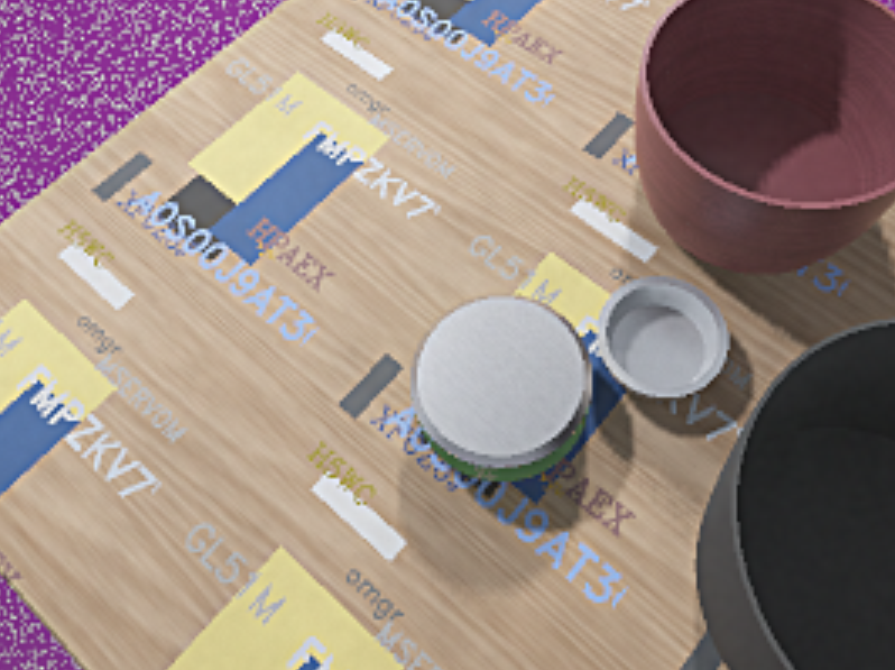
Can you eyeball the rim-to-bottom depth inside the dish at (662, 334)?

17 mm

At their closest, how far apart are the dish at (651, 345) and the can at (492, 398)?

7 mm

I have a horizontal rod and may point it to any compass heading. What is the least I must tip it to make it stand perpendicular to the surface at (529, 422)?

90°

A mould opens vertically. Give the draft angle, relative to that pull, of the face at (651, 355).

90°

